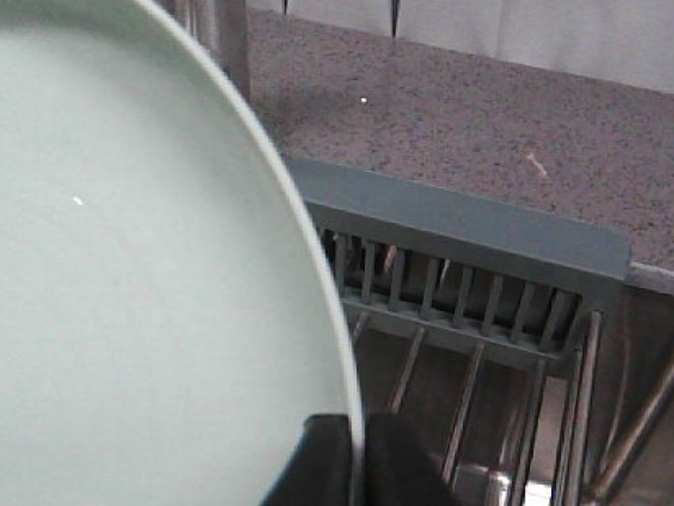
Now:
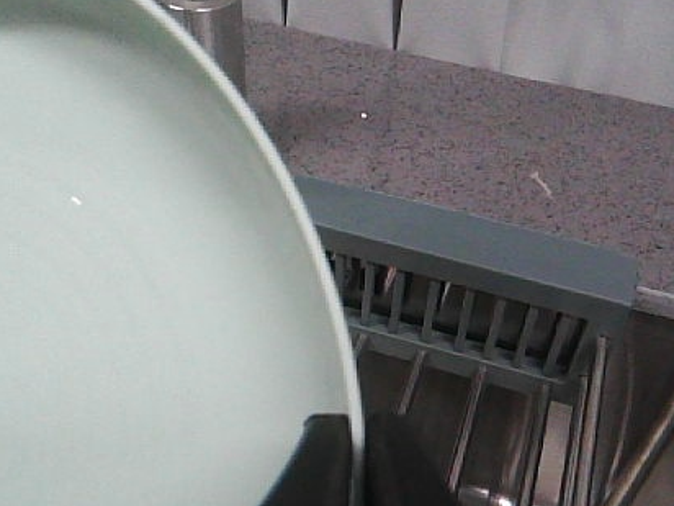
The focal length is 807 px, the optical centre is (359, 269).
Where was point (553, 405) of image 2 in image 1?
[549, 380]
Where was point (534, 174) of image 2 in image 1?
[529, 155]
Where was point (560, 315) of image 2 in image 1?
[555, 290]
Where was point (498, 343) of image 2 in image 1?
[495, 319]
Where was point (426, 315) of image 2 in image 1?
[425, 293]
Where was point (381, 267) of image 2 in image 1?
[382, 246]
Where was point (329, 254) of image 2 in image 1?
[331, 240]
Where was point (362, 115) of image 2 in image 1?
[362, 100]
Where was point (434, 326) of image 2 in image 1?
[433, 304]
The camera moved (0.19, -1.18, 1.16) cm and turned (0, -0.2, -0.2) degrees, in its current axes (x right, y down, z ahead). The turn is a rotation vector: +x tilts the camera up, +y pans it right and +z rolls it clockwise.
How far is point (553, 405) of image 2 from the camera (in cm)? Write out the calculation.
Match in image 1: (549, 380)
Lens distortion: small
Without the rotation = (549, 380) rotated by (0, 0.2, 0.2) degrees = (552, 381)
Parallax in y = 381 − 405 = -24 px
Pixels from centre = 381 − 269 = 112 px
Depth = (focal length × move down − pixels from centre × move ahead) ÷ parallax = (807 × (-1.18) − 112 × 1.16) ÷ (-24) = (-952.26 − 129.92) ÷ (-24) = -1082.18 ÷ (-24) = 45.1 cm
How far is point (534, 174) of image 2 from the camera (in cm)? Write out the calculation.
Match in image 1: (529, 155)
Lens distortion: small
Without the rotation = (529, 155) rotated by (0, 0.2, 0.2) degrees = (532, 156)
Parallax in y = 156 − 174 = -18 px
Pixels from centre = 156 − 269 = -113 px
Depth = (focal length × move down − pixels from centre × move ahead) ÷ parallax = (807 × (-1.18) − (-113) × 1.16) ÷ (-18) = (-952.26 − (-131.08)) ÷ (-18) = -821.18 ÷ (-18) = 45.6 cm
